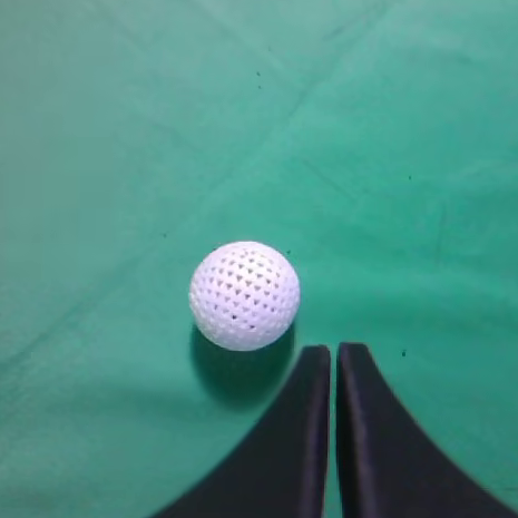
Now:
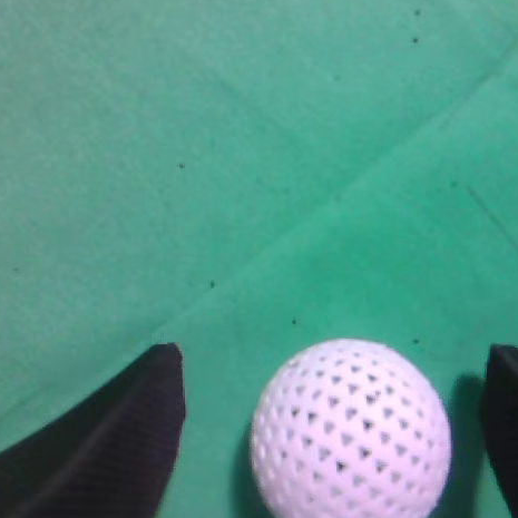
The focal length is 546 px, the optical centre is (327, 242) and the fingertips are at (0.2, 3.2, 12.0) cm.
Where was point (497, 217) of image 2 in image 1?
[323, 174]
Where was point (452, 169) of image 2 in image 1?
[292, 151]
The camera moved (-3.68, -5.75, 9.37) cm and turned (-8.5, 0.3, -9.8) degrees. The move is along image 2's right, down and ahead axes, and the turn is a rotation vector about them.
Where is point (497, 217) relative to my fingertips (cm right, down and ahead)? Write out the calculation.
Same point in image 1: (323, 174)
Lens distortion: small
Corrected for the turn = (323, 174) rotated by (8.5, -0.3, 9.8) degrees = (339, 90)
Disparity in x = 339 − 497 = -158 px
Pixels from centre = 339 − 327 = 12 px
Depth = (focal length × move right − pixels from centre × move ahead) ÷ disparity = (546 × (-3.68) − 12 × 9.37) ÷ (-158) = (-2009.28 − 112.44) ÷ (-158) = -2121.72 ÷ (-158) = 13.4 cm
Right of the camera = (x − centre x) × depth ÷ focal length = (497 − 327) × 13.4 ÷ 546 = 4.2 cm
Down from the camera = (y − centre y) × depth ÷ focal length = (217 − 242) × 13.4 ÷ 546 = -0.6 cm
Offset = (right, down, depth) − fingertips = (4.2, -0.6, 13.4) − (0.2, 3.2, 12.0) = (4.0, -3.8, 1.4) cm
Between the fingers? no
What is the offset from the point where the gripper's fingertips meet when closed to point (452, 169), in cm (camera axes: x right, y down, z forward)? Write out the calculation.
Same point in image 1: (292, 151)
Lens distortion: small
Corrected for the turn = (292, 151) rotated by (8.5, -0.3, 9.8) degrees = (311, 60)
Disparity in x = 311 − 452 = -141 px
Pixels from centre = 311 − 327 = -16 px
Depth = (focal length × move right − pixels from centre × move ahead) ÷ disparity = (546 × (-3.68) − (-16) × 9.37) ÷ (-141) = (-2009.28 − (-149.92)) ÷ (-141) = -1859.36 ÷ (-141) = 13.2 cm
Right of the camera = (x − centre x) × depth ÷ focal length = (452 − 327) × 13.2 ÷ 546 = 3.0 cm
Down from the camera = (y − centre y) × depth ÷ focal length = (169 − 242) × 13.2 ÷ 546 = -1.8 cm
Offset = (right, down, depth) − fingertips = (3.0, -1.8, 13.2) − (0.2, 3.2, 12.0) = (2.8, -5.0, 1.2) cm
Between the fingers? no
